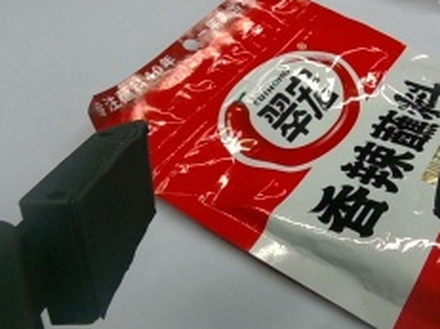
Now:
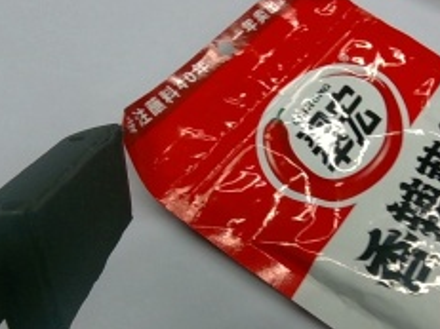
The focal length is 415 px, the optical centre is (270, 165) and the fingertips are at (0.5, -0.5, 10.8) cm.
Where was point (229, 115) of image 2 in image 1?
[194, 99]
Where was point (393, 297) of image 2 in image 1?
[343, 241]
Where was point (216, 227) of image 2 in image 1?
[182, 194]
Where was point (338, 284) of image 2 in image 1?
[292, 235]
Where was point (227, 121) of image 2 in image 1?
[192, 105]
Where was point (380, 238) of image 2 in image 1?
[333, 193]
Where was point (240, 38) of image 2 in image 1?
[204, 35]
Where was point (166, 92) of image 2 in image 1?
[135, 83]
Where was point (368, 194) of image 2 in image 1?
[324, 159]
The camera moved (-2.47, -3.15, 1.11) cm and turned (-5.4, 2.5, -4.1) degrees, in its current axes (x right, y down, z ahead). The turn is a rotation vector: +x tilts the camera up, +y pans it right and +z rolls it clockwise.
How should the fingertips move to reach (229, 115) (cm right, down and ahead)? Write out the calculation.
In image 1: (194, 99)
Lens distortion: small
Corrected for the turn = (194, 99) rotated by (5.4, -2.5, 4.1) degrees = (180, 51)
Parallax in y = 51 - 115 = -64 px
Pixels from centre = 51 - 165 = -114 px
Depth = (focal length · move down - pixels from centre · move ahead) / parallax = (415 · (-3.15) - (-114) · 1.11) / (-64) = (-1307.25 - (-126.54)) / (-64) = -1180.71 / (-64) = 18.4 cm
Right of the camera = (x - centre x) · depth / focal length = (229 - 270) · 18.4 / 415 = -1.8 cm
Down from the camera = (y - centre y) · depth / focal length = (115 - 165) · 18.4 / 415 = -2.2 cm
From the fingertips = (right, down, depth) - fingertips = (-1.8, -2.2, 18.4) - (0.5, -0.5, 10.8) = (-2.3, -1.7, 7.6) cm
Would the fingertips close on that exact spot? no
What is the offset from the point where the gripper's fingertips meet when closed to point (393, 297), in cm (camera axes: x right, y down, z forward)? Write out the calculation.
In image 1: (343, 241)
Lens distortion: small
Corrected for the turn = (343, 241) rotated by (5.4, -2.5, 4.1) degrees = (320, 205)
Parallax in y = 205 - 297 = -92 px
Pixels from centre = 205 - 165 = 40 px
Depth = (focal length · move down - pixels from centre · move ahead) / parallax = (415 · (-3.15) - 40 · 1.11) / (-92) = (-1307.25 - 44.4) / (-92) = -1351.65 / (-92) = 14.7 cm
Right of the camera = (x - centre x) · depth / focal length = (393 - 270) · 14.7 / 415 = 4.4 cm
Down from the camera = (y - centre y) · depth / focal length = (297 - 165) · 14.7 / 415 = 4.7 cm
From the fingertips = (right, down, depth) - fingertips = (4.4, 4.7, 14.7) - (0.5, -0.5, 10.8) = (3.9, 5.2, 3.9) cm
Would the fingertips close on that exact spot? no
